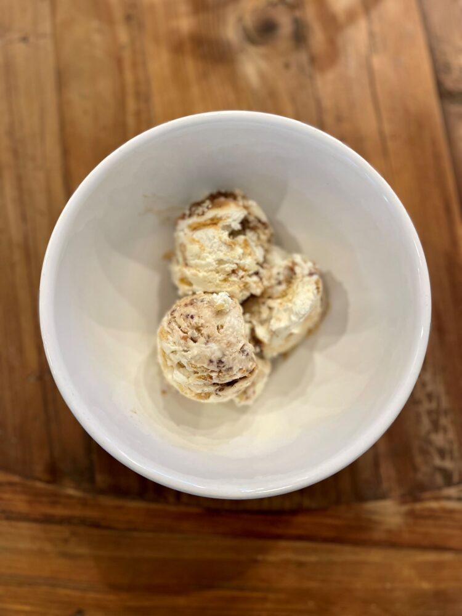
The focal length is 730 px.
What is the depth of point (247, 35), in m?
0.360
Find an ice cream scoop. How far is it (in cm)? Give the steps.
Location: (284, 302)
Opposite edges: (267, 356), (300, 254)
Apparent size = √((300 − 267)² + (356 − 254)²) = 107 px
Actual size ≈ 4.6 cm
Distance = focal length × actual size / apparent size = 730 × 4.6 / 107 = 31.4 cm
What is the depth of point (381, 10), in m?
0.364
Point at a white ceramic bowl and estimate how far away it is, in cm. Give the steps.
Location: (138, 293)
Opposite edges: (43, 265), (425, 342)
Apparent size = √((425 − 43)² + (342 − 265)²) = 390 px
Actual size ≈ 16.3 cm
Distance = focal length × actual size / apparent size = 730 × 16.3 / 390 = 30.5 cm
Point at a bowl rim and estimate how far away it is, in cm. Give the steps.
Location: (177, 477)
Opposite edges: (54, 230), (399, 409)
Apparent size = √((399 − 54)² + (409 − 230)²) = 389 px
Actual size ≈ 15.1 cm
Distance = focal length × actual size / apparent size = 730 × 15.1 / 389 = 28.3 cm
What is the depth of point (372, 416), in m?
0.287
